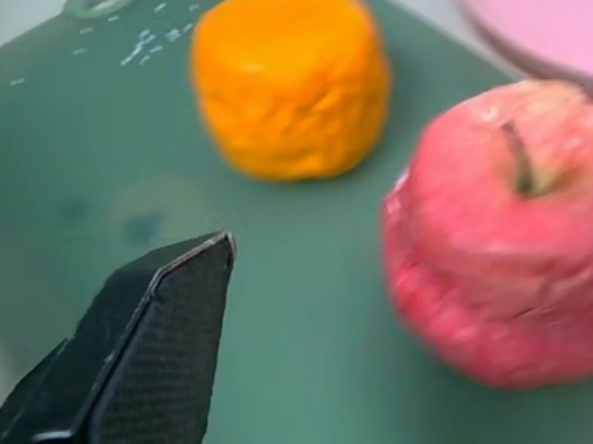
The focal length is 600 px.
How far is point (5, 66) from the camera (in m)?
0.286
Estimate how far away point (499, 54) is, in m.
0.272
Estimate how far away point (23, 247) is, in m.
0.217
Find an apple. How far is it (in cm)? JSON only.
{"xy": [531, 229], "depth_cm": 12.9}
